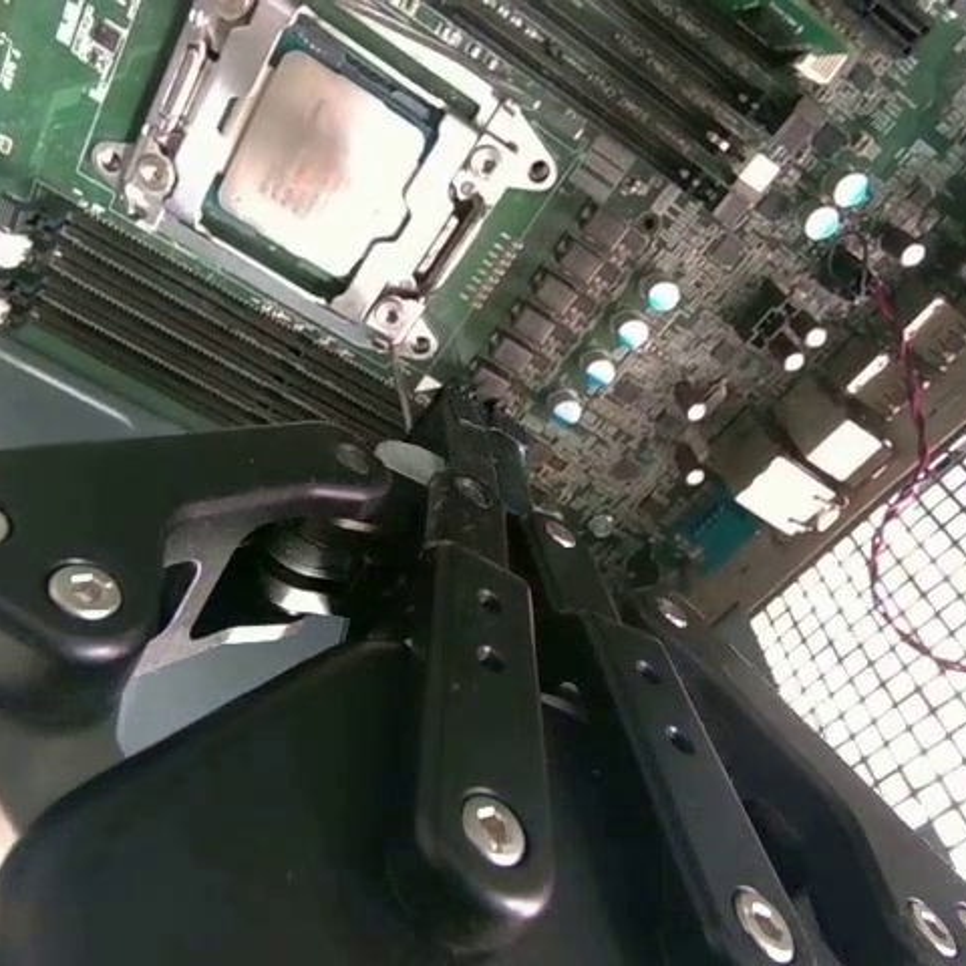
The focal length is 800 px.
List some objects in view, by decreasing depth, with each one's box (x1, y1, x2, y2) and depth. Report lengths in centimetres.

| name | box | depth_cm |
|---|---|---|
| black memory slot | [44, 248, 382, 433] | 22.8 |
| black memory slot | [62, 215, 398, 427] | 22.6 |
| silver CPU processor | [91, 0, 555, 358] | 19.5 |
| black memory slot | [429, 0, 731, 207] | 19.2 |
| black memory slot | [511, 0, 737, 167] | 18.4 |
| black memory slot | [612, 0, 793, 133] | 18.1 |

